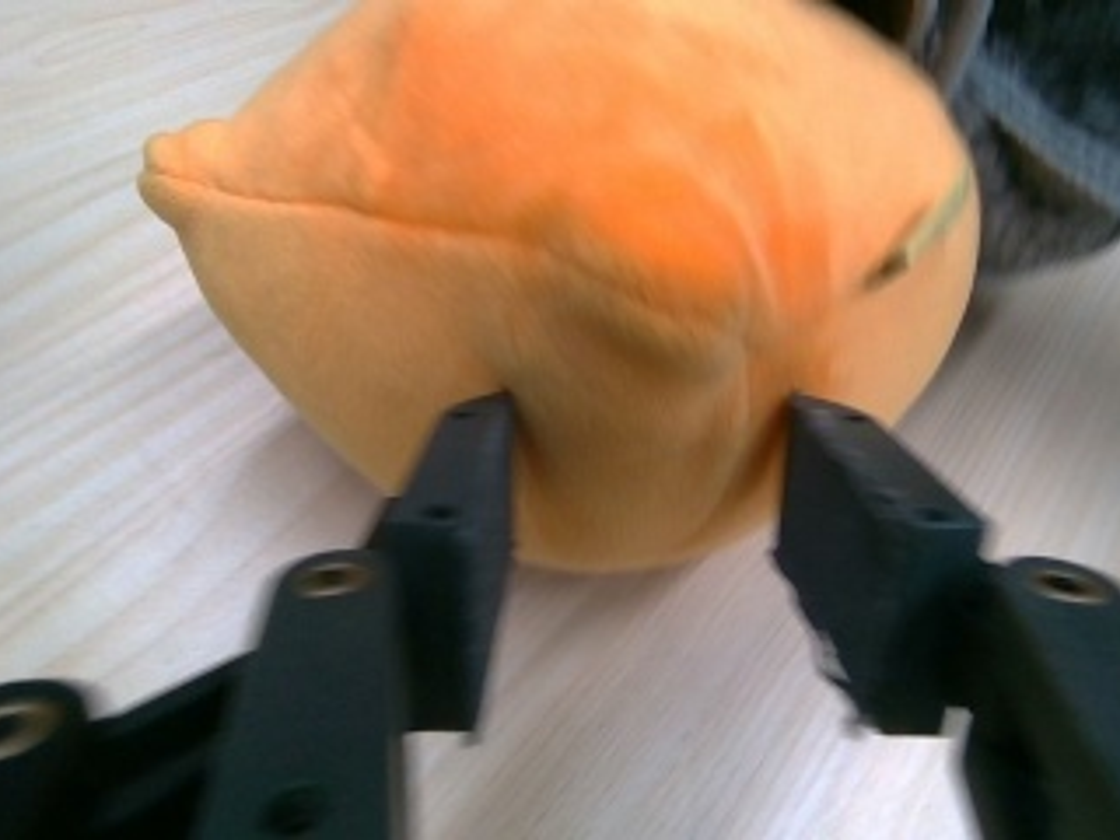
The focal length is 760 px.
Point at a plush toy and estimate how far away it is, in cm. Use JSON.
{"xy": [607, 208], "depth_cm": 11.0}
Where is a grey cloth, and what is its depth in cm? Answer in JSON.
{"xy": [1100, 117], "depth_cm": 15.8}
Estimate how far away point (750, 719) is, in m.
0.149
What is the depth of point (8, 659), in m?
0.134
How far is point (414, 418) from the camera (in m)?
0.110
